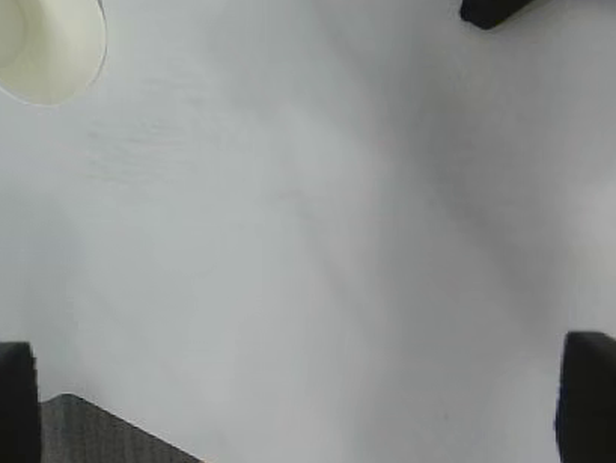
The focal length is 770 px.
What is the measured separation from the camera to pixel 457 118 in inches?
11.69

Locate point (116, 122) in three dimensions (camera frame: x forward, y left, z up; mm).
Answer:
(415, 104, 59)

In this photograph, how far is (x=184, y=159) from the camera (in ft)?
1.278

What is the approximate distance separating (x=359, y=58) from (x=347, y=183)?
5.4 centimetres

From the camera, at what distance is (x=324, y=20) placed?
322 mm

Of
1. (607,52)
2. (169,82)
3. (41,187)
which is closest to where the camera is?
(607,52)

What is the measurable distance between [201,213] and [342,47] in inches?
4.74

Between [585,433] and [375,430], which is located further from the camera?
[375,430]

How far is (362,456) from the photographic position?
0.362 meters

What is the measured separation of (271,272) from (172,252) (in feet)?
0.222

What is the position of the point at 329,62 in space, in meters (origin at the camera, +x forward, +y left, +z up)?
(0.325, -0.009, 0.072)

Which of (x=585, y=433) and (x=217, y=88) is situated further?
(x=217, y=88)

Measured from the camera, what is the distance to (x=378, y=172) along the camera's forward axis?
0.323 metres

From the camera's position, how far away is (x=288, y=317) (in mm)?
371

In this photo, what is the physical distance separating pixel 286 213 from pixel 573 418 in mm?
247

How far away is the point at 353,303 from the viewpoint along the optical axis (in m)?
0.347

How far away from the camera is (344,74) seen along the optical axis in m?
0.322

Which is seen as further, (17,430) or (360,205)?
(360,205)

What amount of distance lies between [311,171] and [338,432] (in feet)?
0.406

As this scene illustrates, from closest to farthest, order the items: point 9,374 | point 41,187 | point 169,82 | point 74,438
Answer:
point 9,374, point 169,82, point 41,187, point 74,438

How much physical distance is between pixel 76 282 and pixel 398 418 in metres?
0.224

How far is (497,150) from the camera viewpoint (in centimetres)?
29.0

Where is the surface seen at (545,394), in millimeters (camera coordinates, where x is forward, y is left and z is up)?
(302, -90, -62)
